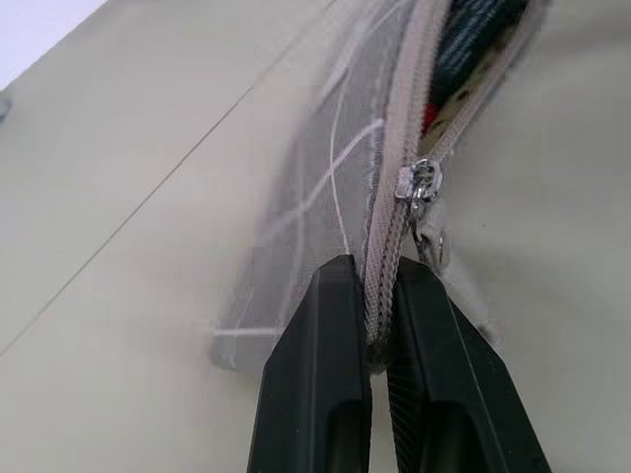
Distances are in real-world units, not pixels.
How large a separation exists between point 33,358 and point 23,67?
1.509ft

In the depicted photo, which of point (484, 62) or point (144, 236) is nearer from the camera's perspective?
point (484, 62)

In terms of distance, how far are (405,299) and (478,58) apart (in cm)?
8.3

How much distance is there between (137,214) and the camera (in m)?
0.28

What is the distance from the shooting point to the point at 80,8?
1.860 ft

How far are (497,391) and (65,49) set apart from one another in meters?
0.62

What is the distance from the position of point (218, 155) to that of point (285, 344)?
228 mm

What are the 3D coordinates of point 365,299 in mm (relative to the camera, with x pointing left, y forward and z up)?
(-9, 78, -11)

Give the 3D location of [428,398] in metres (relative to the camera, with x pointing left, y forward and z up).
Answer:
(-0.015, 0.060, -0.022)

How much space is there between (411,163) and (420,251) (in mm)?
17

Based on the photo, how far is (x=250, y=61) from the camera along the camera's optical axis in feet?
1.09

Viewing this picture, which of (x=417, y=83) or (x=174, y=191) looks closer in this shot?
(x=417, y=83)

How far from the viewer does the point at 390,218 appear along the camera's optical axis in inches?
3.14

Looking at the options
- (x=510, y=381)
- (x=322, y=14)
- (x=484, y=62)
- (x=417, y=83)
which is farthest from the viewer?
(x=322, y=14)

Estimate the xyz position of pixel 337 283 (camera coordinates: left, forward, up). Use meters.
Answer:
(-0.004, 0.076, -0.008)

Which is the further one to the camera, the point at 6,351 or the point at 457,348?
the point at 6,351

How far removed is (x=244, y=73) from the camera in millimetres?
324

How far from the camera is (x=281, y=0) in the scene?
0.38m

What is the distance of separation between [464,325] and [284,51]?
0.30 meters

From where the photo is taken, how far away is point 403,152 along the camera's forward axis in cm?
8.3

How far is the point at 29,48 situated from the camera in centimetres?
54.5

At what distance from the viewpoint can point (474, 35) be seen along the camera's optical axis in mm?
116

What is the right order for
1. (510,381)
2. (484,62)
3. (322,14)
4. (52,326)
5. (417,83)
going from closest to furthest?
1. (510,381)
2. (417,83)
3. (484,62)
4. (52,326)
5. (322,14)
